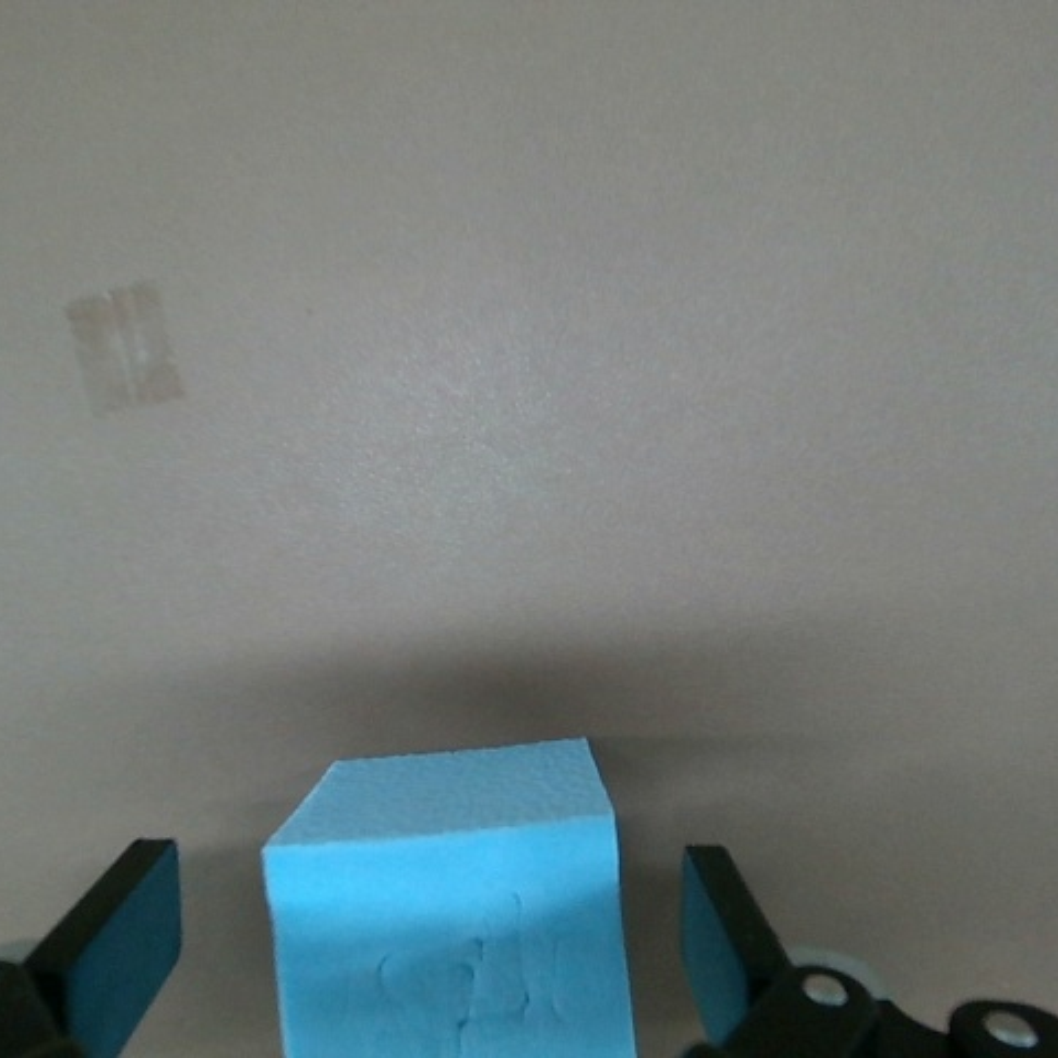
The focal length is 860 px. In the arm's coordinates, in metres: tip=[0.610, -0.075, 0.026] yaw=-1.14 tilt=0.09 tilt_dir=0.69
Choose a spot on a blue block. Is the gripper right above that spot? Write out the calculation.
Blue block: at (448, 918)
Going straight down, the gripper lands at: (433, 861)
Offset right in the image ~ 0.005 m
Offset up in the image ~ 0.004 m
Image right, in the arm's axes = (cos(yaw), sin(yaw)) = (cos(-1.14), sin(-1.14)) = (0.418, -0.909)
Image up, in the arm's axes = (-sin(yaw), cos(yaw)) = (0.909, 0.418)
Move = offset right * image right + offset up * image up = 0.005 * (0.418, -0.909) + 0.004 * (0.909, 0.418) = (0.006, -0.003) m
New position = tip + move = (0.610, -0.075) + (0.006, -0.003) = (0.616, -0.078) m
Distance to move = sqrt(0.006**2 + (-0.003)**2) = 0.007 m
Lined up (within 0.02 m)? 0.007 < 0.02, so yes
